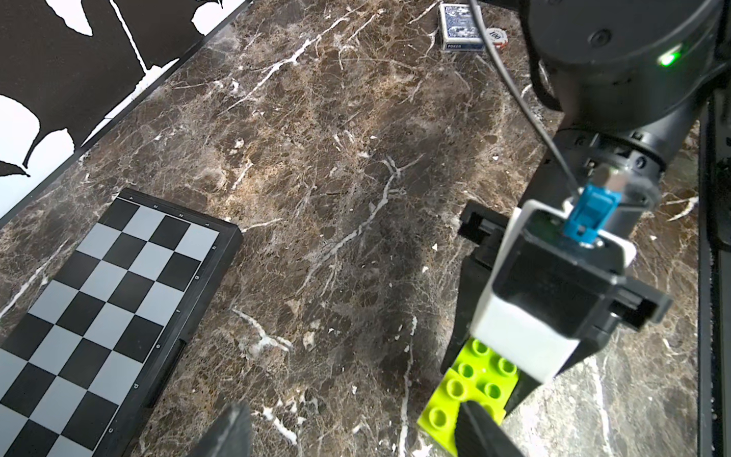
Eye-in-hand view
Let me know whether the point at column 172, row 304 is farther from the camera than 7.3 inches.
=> Yes.
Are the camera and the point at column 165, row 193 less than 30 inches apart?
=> Yes.
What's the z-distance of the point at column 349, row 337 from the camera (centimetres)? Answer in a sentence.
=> The estimated depth of the point at column 349, row 337 from the camera is 33.2 centimetres.
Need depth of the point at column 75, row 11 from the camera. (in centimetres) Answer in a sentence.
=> Looking through the camera, the point at column 75, row 11 is about 39.2 centimetres away.
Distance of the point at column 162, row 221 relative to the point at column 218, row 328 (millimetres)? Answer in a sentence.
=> As the crow flies, the point at column 218, row 328 to the point at column 162, row 221 is 122 millimetres.
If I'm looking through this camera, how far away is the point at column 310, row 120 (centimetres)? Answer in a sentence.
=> The point at column 310, row 120 is at a depth of 46.4 centimetres.
